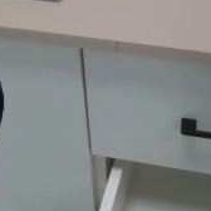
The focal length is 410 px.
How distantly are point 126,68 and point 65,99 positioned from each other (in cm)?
11.0

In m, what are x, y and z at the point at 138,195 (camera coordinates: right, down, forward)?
(0.065, 0.175, 0.795)

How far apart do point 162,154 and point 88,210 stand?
0.220 metres

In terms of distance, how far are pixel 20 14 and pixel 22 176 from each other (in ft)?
1.054

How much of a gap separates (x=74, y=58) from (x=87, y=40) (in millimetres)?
44

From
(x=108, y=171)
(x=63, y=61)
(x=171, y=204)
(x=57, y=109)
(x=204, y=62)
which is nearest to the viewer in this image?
(x=204, y=62)

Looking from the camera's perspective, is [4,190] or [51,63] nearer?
[51,63]

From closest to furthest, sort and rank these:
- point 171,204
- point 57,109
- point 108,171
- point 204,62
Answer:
point 204,62 < point 57,109 < point 108,171 < point 171,204

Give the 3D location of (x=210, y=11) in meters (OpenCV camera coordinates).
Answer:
(0.134, -0.118, 0.523)

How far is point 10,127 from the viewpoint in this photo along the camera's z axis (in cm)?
65.3

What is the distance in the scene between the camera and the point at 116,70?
524 mm

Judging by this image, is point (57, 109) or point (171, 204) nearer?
point (57, 109)

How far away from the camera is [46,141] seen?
2.147 ft

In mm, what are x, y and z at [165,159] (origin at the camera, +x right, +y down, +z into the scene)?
(91, 81, 619)

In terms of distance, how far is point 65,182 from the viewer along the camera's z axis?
2.366 feet

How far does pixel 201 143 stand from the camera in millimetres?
581

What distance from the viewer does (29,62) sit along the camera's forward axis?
0.549m

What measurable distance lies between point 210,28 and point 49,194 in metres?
0.428

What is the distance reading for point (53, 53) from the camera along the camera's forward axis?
528mm

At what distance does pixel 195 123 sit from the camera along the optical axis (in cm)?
55.4

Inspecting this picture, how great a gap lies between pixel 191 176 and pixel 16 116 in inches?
14.98

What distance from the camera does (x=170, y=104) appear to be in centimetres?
54.6
